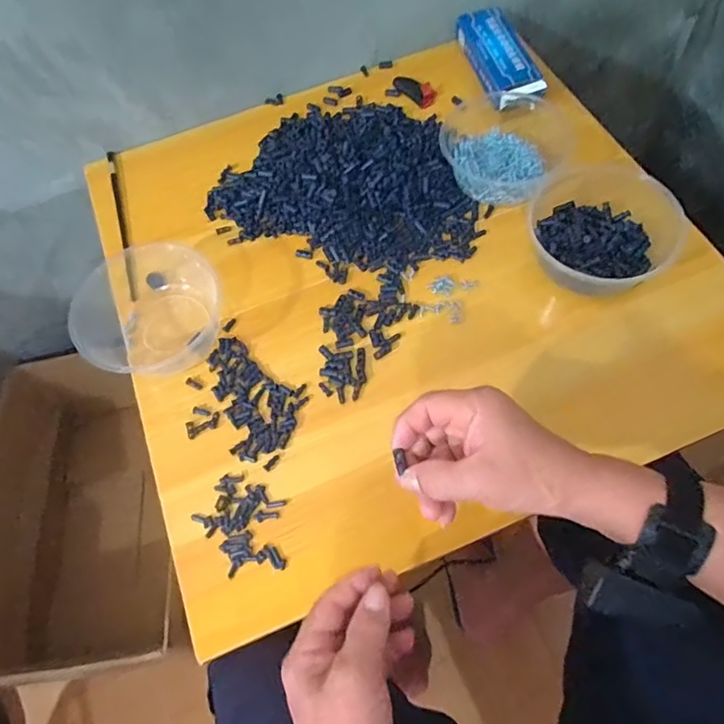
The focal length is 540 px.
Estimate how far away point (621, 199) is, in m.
0.51
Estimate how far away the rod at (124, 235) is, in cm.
64.0
